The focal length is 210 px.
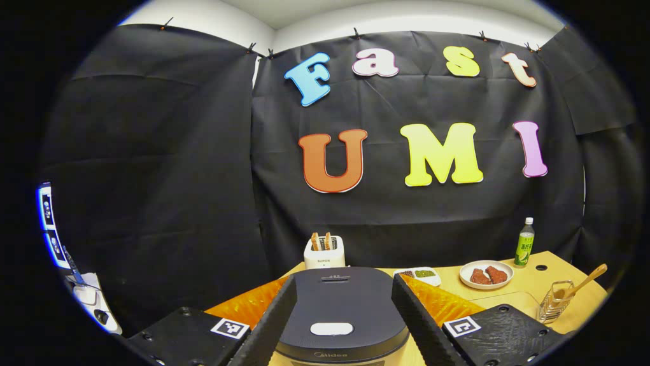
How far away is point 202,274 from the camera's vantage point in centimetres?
65.4

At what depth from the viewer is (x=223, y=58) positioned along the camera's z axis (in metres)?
0.771

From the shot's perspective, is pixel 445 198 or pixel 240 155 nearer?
pixel 445 198

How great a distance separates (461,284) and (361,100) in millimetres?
903

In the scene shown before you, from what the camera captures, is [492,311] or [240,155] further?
[240,155]

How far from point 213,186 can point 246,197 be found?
16.7 cm

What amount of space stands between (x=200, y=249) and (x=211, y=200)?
9.32 inches

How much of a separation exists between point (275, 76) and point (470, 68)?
1.004 meters

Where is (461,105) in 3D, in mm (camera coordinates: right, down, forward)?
(576, -392, 670)

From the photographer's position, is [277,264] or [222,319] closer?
[222,319]

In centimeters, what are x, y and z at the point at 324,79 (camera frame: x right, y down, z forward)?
(-1.7, -57.5, 88.2)

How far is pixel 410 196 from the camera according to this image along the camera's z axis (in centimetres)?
75.2

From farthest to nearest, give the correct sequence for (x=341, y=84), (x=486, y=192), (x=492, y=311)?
1. (x=341, y=84)
2. (x=486, y=192)
3. (x=492, y=311)

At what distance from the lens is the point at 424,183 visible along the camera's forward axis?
737mm

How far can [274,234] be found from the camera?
0.919m

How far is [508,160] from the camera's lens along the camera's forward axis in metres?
0.584

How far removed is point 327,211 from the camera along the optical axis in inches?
33.00

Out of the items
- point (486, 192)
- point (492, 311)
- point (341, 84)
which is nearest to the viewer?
point (492, 311)

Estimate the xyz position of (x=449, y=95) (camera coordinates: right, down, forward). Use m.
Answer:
(0.529, -0.447, 0.686)

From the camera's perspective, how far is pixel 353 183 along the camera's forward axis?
0.816m

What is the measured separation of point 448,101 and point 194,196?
1.148 metres

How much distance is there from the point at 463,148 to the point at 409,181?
28.6cm

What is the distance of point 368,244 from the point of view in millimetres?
783
